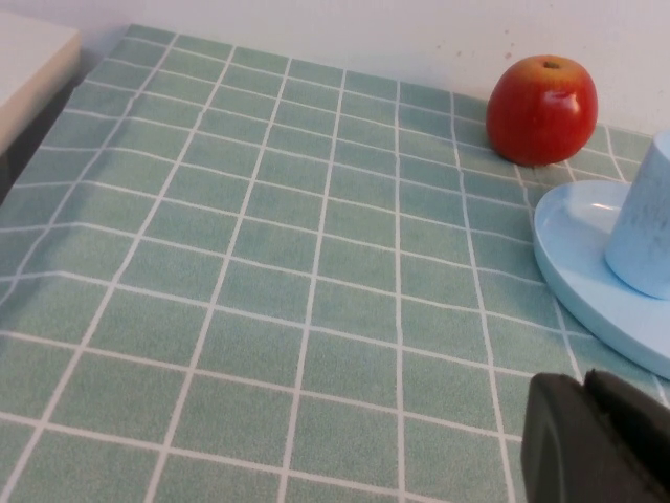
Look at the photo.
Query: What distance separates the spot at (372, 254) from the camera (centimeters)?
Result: 37.7 cm.
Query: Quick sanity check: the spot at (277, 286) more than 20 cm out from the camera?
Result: Yes.
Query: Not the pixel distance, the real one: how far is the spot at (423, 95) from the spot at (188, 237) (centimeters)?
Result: 29.7 cm.
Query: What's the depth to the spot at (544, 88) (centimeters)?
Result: 46.4 cm.
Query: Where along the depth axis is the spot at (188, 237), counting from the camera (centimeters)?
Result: 35.2 cm.
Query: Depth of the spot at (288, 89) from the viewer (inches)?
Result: 20.6 in.
